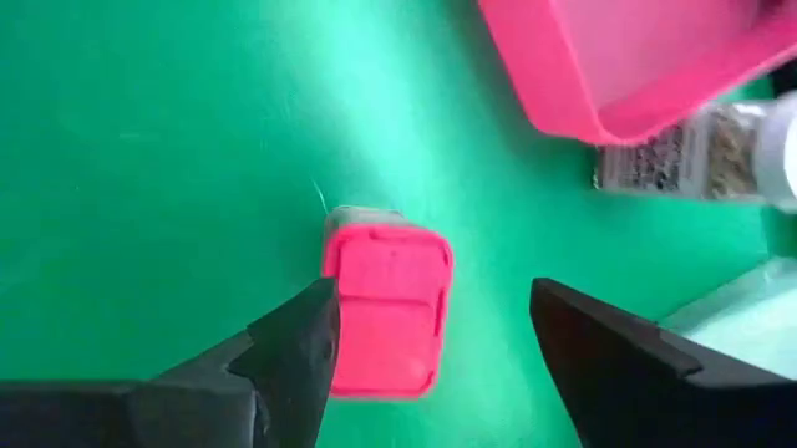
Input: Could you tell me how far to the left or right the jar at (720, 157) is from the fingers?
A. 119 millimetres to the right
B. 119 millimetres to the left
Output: A
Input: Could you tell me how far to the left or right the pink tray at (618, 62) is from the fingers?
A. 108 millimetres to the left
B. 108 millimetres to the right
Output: B
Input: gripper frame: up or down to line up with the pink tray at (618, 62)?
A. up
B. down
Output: A
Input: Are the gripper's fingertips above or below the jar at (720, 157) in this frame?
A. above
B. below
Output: B
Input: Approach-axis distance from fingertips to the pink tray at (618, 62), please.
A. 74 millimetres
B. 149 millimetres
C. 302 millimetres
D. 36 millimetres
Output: B
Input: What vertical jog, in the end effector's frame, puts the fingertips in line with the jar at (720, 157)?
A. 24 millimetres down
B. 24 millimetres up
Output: B
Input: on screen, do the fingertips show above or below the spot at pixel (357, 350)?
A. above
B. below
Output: A
